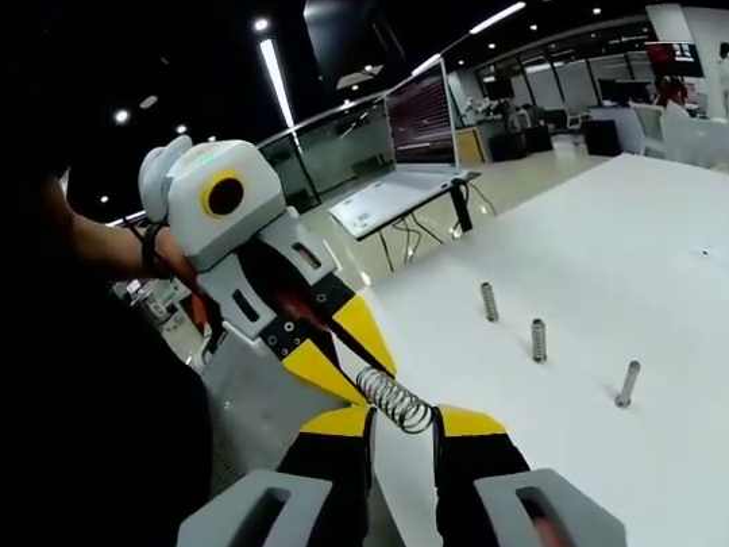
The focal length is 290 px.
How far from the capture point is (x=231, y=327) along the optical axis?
6.08 inches

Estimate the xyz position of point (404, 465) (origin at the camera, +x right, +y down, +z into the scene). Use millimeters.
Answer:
(35, 192, 239)

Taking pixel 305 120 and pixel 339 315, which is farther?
pixel 305 120

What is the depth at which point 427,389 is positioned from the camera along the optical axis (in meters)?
0.314

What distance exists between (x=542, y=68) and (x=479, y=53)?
1.322m

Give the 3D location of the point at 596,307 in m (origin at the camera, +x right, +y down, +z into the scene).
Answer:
(0.297, 0.042, 0.279)

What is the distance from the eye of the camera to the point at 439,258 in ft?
1.931

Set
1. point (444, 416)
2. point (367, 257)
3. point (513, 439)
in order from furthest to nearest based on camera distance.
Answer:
1. point (367, 257)
2. point (513, 439)
3. point (444, 416)

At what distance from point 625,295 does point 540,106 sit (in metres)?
5.696

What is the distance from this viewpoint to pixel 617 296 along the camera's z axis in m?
0.270

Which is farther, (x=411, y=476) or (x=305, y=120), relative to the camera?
(x=305, y=120)

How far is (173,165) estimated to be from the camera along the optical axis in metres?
0.138

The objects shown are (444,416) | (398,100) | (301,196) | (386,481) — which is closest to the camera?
(444,416)

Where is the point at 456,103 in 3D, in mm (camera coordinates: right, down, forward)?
(1780, -3513, 4882)

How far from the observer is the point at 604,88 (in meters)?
2.731

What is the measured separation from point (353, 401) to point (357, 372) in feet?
0.885

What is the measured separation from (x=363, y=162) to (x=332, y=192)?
917mm

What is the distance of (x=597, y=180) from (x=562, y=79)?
526.2 centimetres

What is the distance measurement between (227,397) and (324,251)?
0.602ft

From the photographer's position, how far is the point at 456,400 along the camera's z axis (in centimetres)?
28.1

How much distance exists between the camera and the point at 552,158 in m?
3.496

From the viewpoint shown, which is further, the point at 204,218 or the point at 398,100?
the point at 398,100

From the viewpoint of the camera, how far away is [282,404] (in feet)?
0.928
